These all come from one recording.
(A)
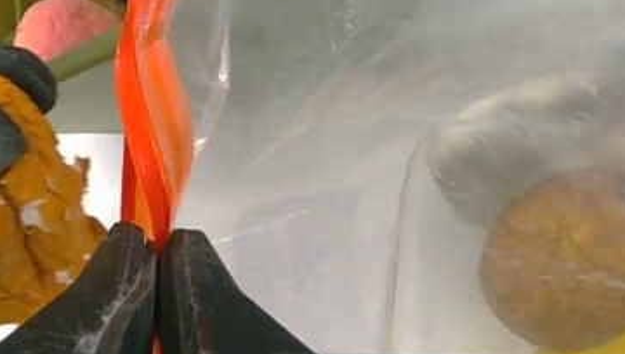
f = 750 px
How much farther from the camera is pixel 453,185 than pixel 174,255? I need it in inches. 8.3
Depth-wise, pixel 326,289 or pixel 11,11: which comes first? pixel 326,289
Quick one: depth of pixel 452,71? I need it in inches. 12.9
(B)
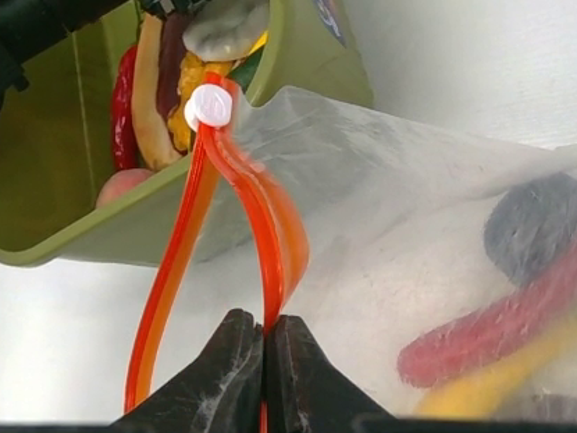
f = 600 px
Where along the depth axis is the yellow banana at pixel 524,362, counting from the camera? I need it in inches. 13.5
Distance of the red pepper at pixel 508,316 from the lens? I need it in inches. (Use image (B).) 13.9
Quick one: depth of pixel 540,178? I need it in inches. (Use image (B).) 14.6
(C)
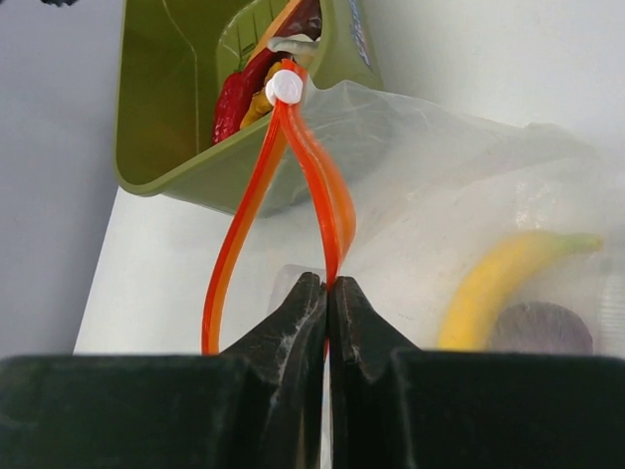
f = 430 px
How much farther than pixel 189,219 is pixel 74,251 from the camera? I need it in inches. 4.4
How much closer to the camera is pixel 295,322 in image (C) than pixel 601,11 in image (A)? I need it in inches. 8.5
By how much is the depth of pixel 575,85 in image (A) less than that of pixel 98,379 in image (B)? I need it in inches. 9.2
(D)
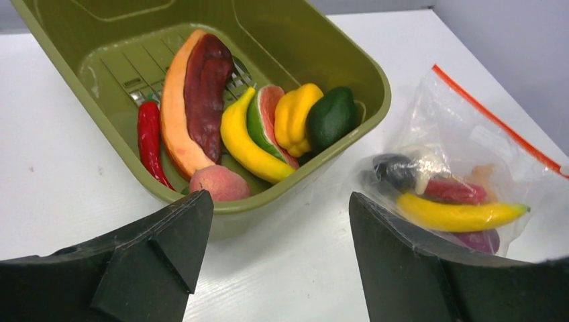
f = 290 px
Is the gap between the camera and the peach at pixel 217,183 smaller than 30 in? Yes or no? yes
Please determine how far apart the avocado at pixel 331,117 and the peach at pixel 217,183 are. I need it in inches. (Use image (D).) 5.5
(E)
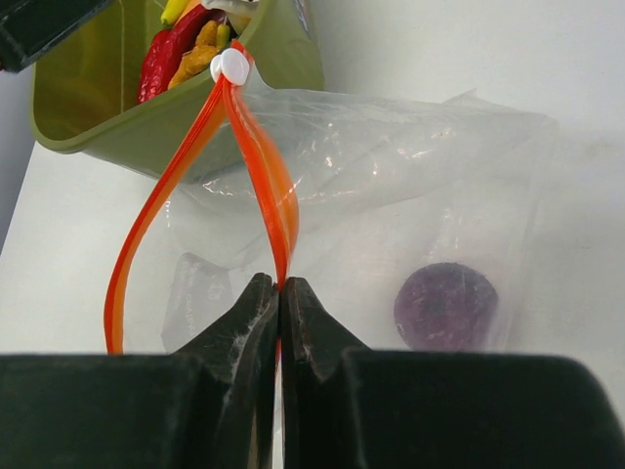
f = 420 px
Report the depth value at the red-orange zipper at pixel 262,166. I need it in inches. 5.5
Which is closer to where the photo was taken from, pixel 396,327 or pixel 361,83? pixel 396,327
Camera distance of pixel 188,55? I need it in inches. 18.0
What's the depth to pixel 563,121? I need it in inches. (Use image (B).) 14.8
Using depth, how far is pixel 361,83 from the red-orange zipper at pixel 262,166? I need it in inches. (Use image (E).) 13.3
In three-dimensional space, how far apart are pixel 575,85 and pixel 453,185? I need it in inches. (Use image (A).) 2.4
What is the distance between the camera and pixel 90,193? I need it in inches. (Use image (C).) 29.4
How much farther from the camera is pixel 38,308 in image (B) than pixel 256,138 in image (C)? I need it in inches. 10.8
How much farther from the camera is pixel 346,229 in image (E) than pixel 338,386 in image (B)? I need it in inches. 11.7
